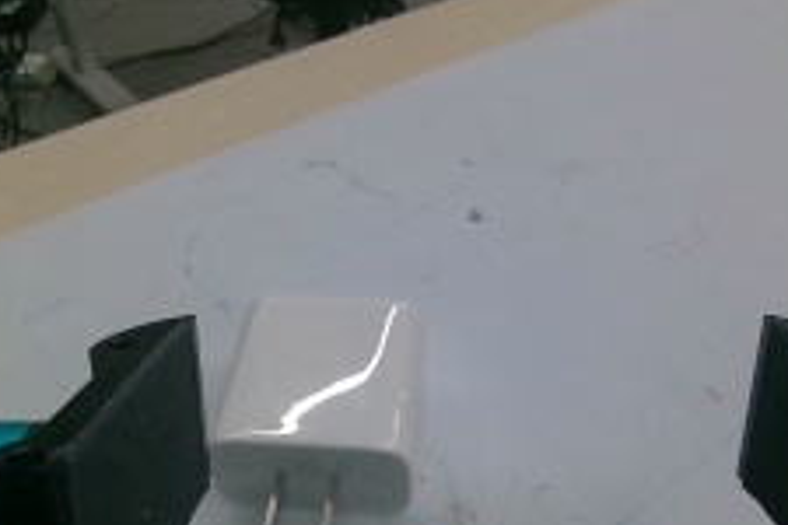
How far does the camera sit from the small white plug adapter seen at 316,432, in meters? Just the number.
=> 0.169
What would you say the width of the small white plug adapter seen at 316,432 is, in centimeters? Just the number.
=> 4.6
